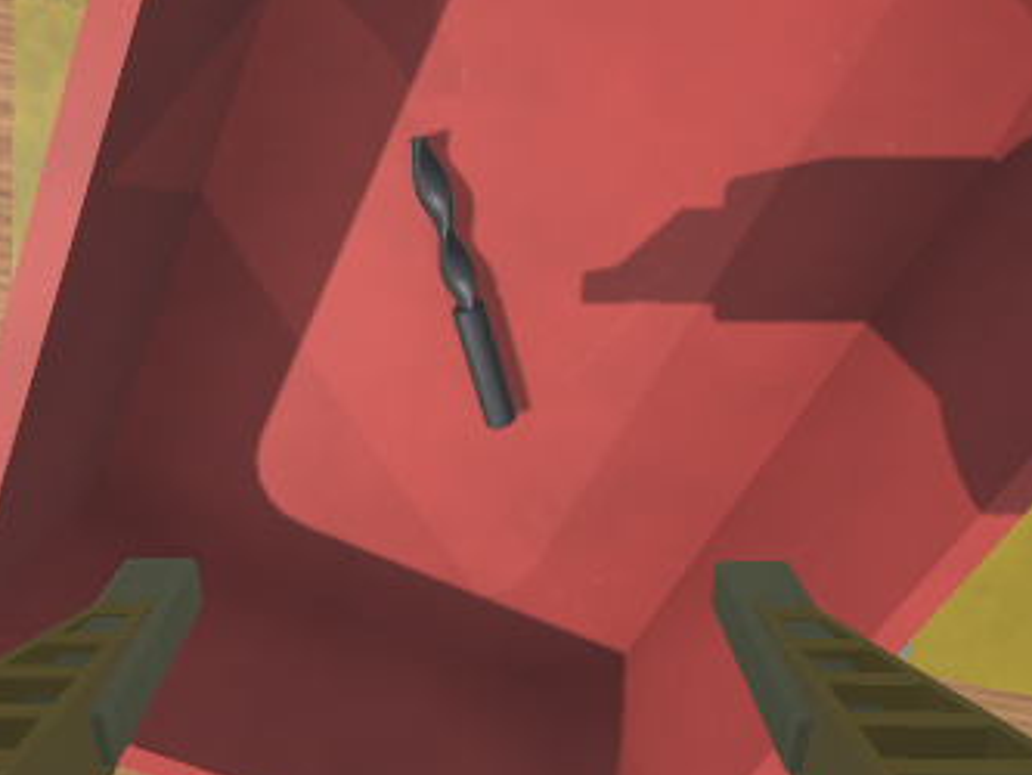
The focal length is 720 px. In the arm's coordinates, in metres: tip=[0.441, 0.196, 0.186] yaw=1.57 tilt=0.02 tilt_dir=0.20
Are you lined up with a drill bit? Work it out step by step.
Drill bit: pixel (463, 289)
Going straight down, the gripper lands at: (463, 343)
Gap right in the image ≈ 0.000 m
Gap up in the image ≈ 0.015 m
Image right, in the arm's axes = (cos(yaw), sin(yaw)) = (cos(1.57), sin(1.57)) = (0.001, 1.000)
Image up, in the arm's axes = (-sin(yaw), cos(yaw)) = (-1.000, 0.001)
Move = gap right · image right + gap up · image up = 0.000 · (0.001, 1.000) + 0.015 · (-1.000, 0.001) = (-0.015, 0.000) m
Target = tip + move = (0.441, 0.196) + (-0.015, 0.000) = (0.426, 0.196) m
Distance to move = √((-0.015)² + 0.000²) = 0.015 m
Lined up (within 0.02 m)? 0.015 < 0.02, so yes
